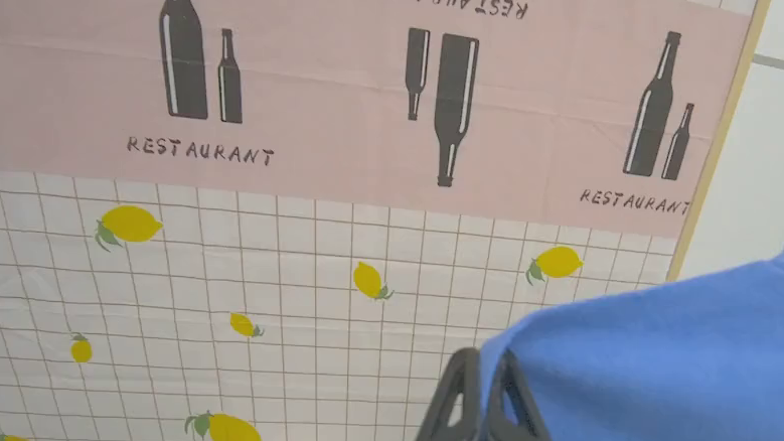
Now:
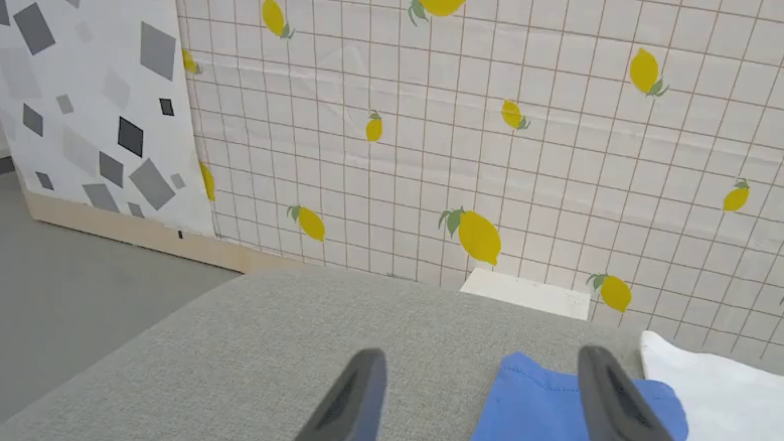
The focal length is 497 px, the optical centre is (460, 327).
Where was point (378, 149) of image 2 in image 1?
[92, 369]
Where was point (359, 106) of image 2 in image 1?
[57, 330]
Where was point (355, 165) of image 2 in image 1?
[67, 387]
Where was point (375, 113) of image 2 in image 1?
[79, 335]
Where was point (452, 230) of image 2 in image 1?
[202, 432]
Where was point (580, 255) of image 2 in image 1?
[346, 434]
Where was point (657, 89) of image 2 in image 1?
[384, 293]
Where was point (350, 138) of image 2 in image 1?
[54, 361]
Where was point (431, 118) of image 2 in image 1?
[150, 335]
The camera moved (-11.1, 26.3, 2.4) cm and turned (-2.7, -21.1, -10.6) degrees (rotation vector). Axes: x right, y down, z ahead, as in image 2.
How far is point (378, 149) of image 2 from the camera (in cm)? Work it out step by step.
Same point in image 1: (92, 369)
Lens distortion: small
With the camera's turn undone = (92, 369) rotated by (2.7, 21.1, 10.6) degrees = (323, 299)
Parallax in y = 299 - 149 = 150 px
Pixels from centre = 299 - 327 = -28 px
Depth = (focal length * move down - pixels from centre * move ahead) / parallax = (497 * 26.3 - (-28) * 2.4) / 150 = (13071.1 - (-67.2)) / 150 = 13138.3 / 150 = 87.6 cm
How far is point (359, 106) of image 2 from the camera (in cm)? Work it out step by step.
Same point in image 1: (57, 330)
Lens distortion: too large to triangulate
Estimated depth ~ 84.5 cm
